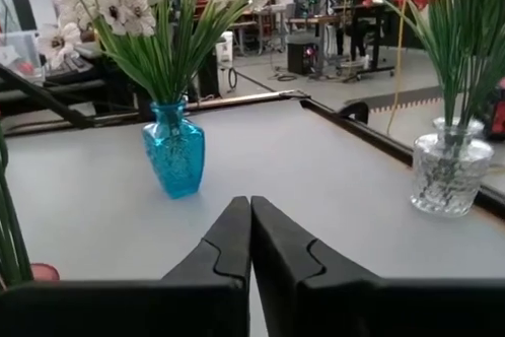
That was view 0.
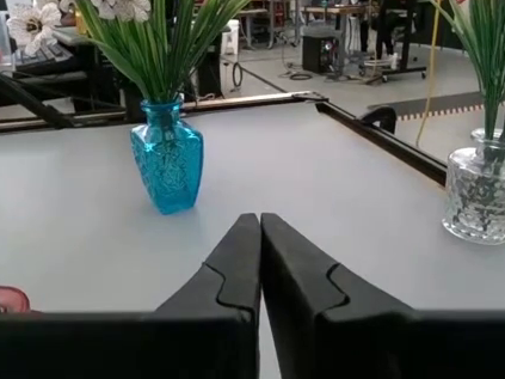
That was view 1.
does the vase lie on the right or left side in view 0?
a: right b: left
a
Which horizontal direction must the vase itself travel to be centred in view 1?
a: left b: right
b
